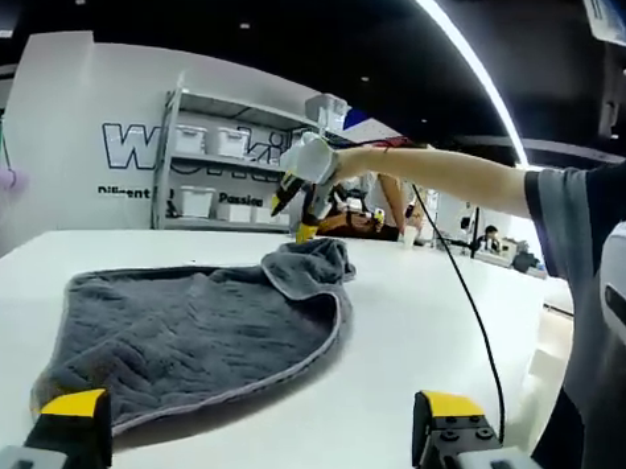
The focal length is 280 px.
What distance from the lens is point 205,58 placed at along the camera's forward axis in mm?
2826

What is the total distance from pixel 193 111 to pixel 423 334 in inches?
126.37

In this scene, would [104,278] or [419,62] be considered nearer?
[104,278]

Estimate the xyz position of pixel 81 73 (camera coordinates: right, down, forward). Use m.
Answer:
(-2.322, -1.863, 1.821)

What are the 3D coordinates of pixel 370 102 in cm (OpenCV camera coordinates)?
(109.5, -241.5, 464.0)

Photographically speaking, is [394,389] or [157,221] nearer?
[394,389]

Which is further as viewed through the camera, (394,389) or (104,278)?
(104,278)

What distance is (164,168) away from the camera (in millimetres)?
2210

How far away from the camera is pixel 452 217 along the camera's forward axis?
5.463 metres

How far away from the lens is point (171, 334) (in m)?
0.215

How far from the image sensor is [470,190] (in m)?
0.400

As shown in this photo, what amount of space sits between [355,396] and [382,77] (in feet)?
15.087

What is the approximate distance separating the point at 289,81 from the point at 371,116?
6.343 feet

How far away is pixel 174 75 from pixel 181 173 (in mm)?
1249

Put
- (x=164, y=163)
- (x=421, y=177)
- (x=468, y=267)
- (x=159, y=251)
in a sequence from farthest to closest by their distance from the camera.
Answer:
1. (x=164, y=163)
2. (x=468, y=267)
3. (x=159, y=251)
4. (x=421, y=177)

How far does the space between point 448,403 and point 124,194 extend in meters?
3.148

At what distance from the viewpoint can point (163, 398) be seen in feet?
0.457

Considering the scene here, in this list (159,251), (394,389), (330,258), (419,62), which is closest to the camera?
(394,389)

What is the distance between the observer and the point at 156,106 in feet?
8.421

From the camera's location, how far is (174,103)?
2.131 metres

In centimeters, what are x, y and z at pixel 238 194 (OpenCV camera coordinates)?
(-90.4, -49.9, 333.6)

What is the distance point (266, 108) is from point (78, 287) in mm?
2920

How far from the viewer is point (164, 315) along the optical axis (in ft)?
0.814
